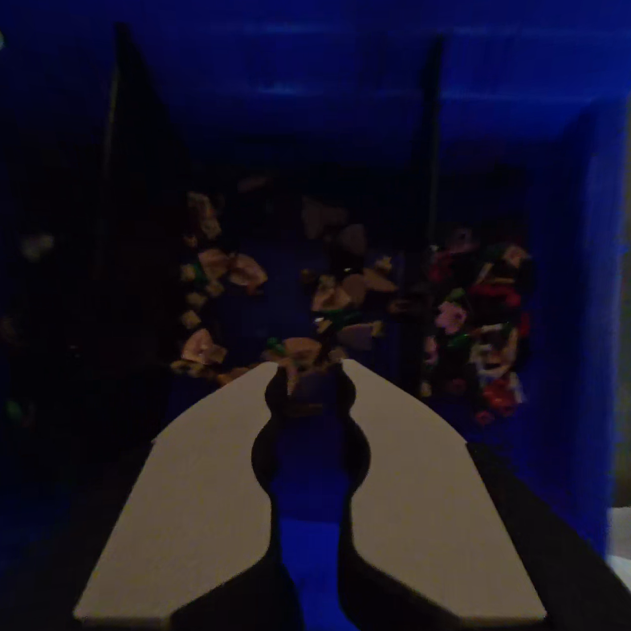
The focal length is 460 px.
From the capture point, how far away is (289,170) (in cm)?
25.6

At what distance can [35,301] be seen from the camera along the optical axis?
24.7cm

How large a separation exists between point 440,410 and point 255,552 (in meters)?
0.174

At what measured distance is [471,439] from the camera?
21.9 cm

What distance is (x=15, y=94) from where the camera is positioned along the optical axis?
228mm

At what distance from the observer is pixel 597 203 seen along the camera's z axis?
19.3 centimetres

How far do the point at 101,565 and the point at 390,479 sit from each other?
50 millimetres

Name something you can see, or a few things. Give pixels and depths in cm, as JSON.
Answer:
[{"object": "blue bin", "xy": [361, 2], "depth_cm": 17.9}]

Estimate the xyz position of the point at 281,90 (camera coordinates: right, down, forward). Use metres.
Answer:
(-0.014, -0.089, 0.215)

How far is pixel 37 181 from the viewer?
264 mm

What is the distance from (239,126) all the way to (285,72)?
1.47 inches

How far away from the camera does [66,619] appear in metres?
0.055

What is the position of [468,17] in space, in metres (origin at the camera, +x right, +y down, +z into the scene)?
(0.053, -0.097, 0.181)

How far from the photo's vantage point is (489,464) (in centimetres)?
8.5
